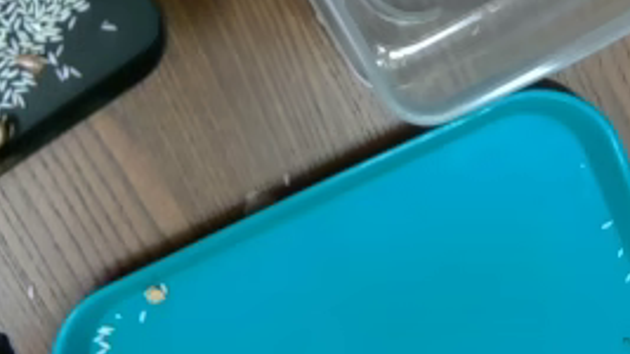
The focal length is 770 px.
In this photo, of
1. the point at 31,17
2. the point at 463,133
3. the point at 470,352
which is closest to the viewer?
the point at 31,17

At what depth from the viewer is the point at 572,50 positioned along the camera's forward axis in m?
0.335

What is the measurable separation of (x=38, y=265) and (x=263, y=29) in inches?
6.17

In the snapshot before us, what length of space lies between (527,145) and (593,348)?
0.122 metres

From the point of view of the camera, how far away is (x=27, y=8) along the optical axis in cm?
34.5

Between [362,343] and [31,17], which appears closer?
[31,17]

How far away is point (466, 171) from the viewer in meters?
0.381

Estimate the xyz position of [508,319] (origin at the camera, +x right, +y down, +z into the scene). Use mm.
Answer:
(103, 75, 404)

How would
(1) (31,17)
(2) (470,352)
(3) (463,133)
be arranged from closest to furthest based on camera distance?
(1) (31,17)
(3) (463,133)
(2) (470,352)

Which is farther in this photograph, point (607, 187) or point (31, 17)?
point (607, 187)

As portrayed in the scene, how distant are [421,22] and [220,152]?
11.4 centimetres

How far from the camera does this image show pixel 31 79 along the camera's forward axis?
35.5 centimetres

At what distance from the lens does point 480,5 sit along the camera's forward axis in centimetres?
35.8

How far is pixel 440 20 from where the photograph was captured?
0.359 meters

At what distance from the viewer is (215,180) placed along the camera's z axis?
378 mm

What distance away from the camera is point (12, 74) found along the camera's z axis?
13.92 inches

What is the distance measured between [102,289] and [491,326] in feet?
0.643

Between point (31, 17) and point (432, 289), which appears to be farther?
point (432, 289)

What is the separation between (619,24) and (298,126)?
0.512 ft

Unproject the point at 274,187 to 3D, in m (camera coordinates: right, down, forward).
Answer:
(-0.019, 0.005, 0.380)

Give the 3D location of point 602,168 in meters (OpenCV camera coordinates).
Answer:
(0.147, -0.004, 0.380)

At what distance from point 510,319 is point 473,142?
0.325ft

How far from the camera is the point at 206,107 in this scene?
368 mm
